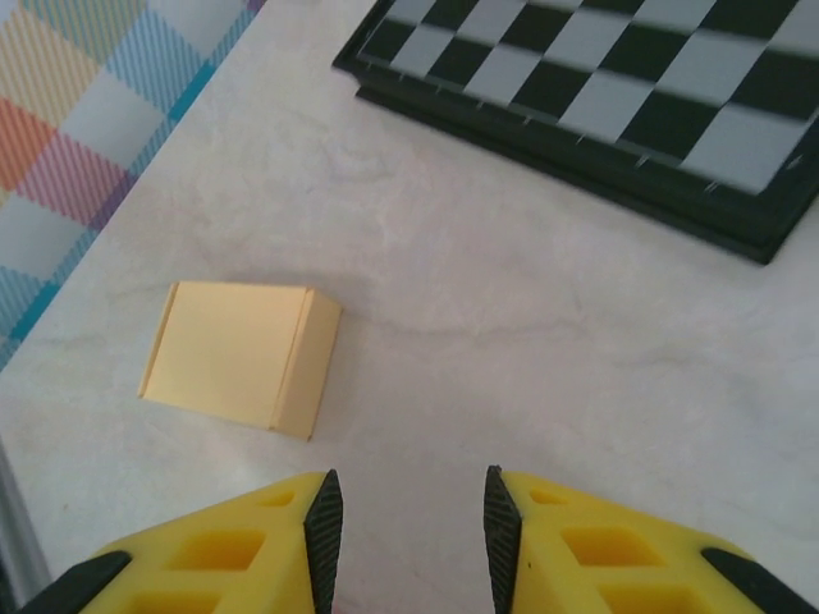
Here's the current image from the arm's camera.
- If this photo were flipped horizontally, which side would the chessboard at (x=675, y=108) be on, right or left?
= left
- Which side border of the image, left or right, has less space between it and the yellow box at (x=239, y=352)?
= left
